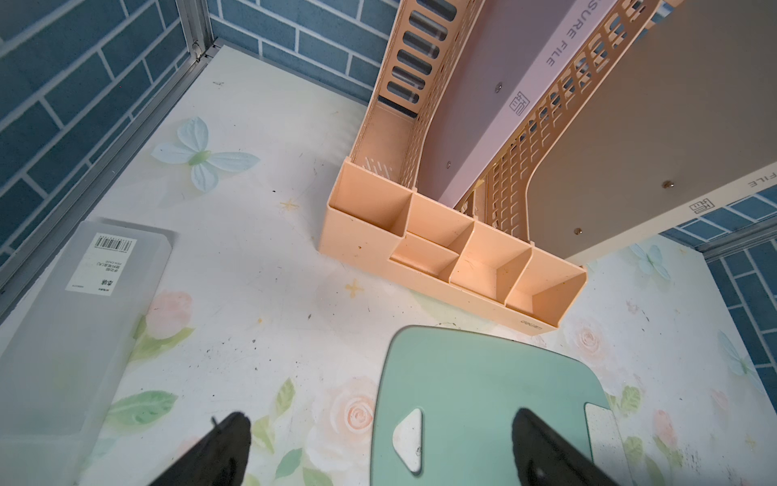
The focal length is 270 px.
Q1. How far laterally do the gripper fingers have to travel to be aligned with the peach file organiser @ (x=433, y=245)?
A1. 6.2cm right

Q2. Determine the axial distance between the fingertips and the peach file organiser.
A2. 23.0cm

